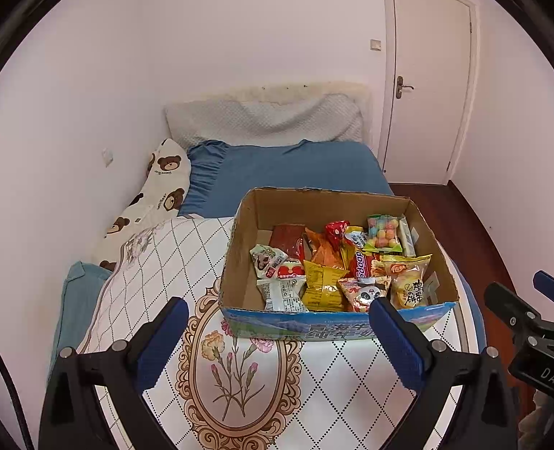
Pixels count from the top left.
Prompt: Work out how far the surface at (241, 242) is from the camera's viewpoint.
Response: 36.0 cm

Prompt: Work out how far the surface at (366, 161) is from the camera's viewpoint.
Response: 129.6 cm

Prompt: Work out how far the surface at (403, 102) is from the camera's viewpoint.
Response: 132.8 cm

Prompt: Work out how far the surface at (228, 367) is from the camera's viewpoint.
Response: 29.1 cm

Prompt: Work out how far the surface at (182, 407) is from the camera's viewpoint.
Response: 24.3 cm

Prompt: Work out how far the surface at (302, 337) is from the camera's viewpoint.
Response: 28.8 cm

